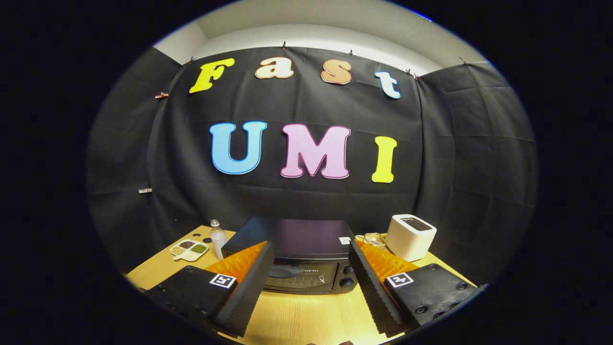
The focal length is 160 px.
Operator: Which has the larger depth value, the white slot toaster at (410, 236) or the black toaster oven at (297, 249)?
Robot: The white slot toaster.
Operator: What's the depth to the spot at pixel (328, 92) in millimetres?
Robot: 796 mm.
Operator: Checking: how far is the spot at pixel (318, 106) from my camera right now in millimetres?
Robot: 794 mm.
